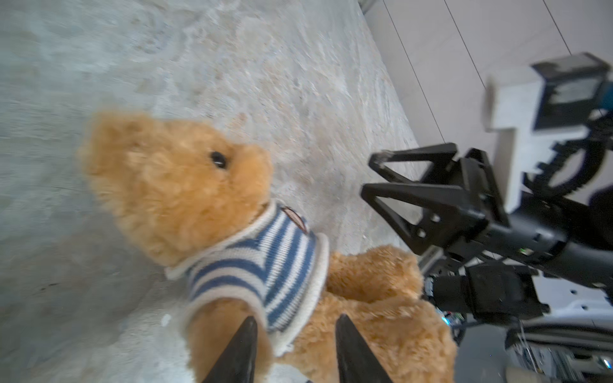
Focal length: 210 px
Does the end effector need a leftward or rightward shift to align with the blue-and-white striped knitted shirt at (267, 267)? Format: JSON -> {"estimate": "left"}
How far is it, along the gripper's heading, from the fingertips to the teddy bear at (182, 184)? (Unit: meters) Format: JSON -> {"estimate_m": 0.065}
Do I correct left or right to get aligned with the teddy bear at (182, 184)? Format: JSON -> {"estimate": "left"}
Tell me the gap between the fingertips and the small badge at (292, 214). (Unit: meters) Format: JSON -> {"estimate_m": 0.117}
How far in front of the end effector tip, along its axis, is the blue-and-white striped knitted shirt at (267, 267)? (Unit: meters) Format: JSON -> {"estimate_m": 0.056}
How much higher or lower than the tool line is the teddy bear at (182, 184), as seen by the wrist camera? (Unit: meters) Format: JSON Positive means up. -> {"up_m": 0.038}
